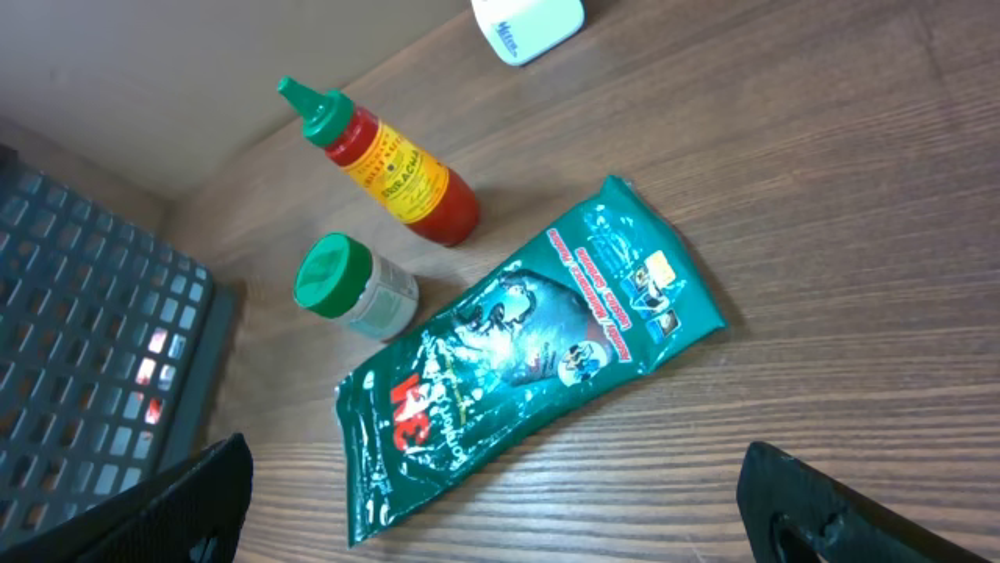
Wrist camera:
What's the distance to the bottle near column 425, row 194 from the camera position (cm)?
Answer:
around 39.1 cm
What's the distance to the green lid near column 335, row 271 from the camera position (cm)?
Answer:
around 38.0 cm
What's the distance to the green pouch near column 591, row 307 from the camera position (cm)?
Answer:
around 32.1 cm
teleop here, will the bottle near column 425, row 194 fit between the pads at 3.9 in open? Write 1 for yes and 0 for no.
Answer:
1
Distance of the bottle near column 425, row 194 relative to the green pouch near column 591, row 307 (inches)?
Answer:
around 6.2 in
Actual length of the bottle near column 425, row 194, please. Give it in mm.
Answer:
around 177 mm
